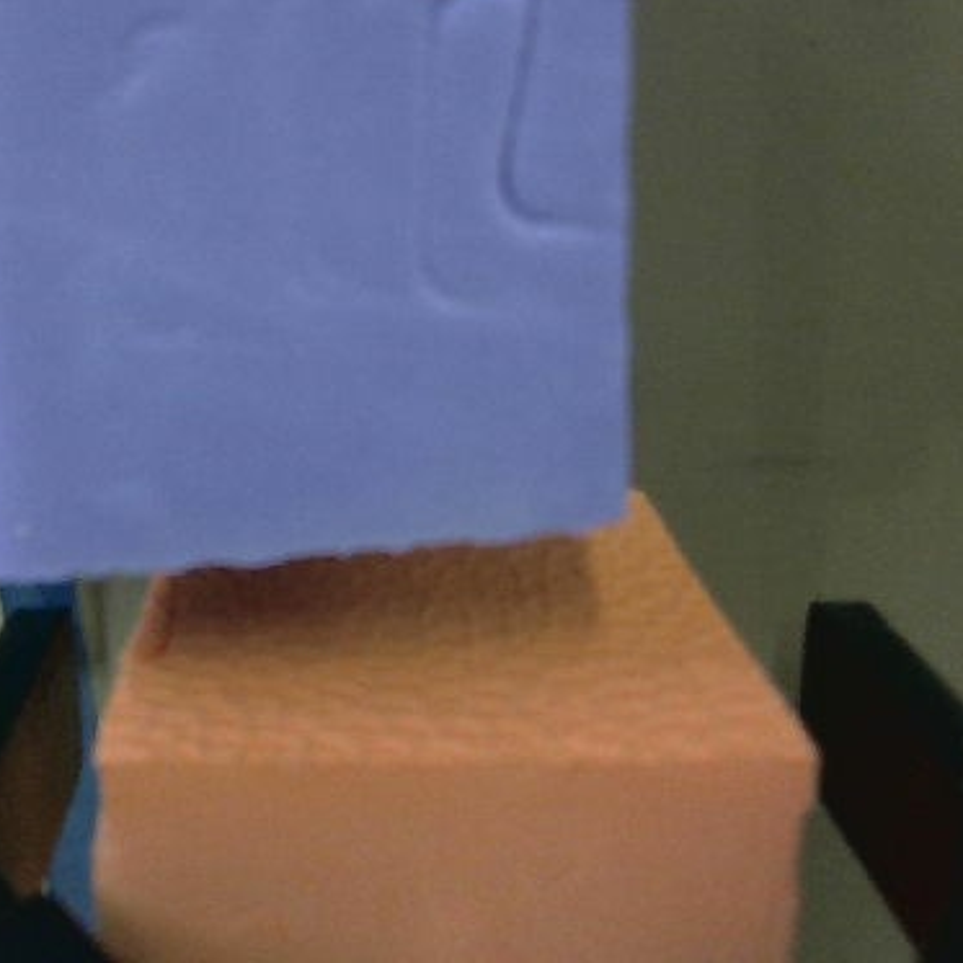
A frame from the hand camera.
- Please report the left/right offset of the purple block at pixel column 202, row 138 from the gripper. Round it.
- Left by 2 centimeters.
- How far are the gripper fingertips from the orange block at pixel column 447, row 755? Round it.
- 6 centimeters.
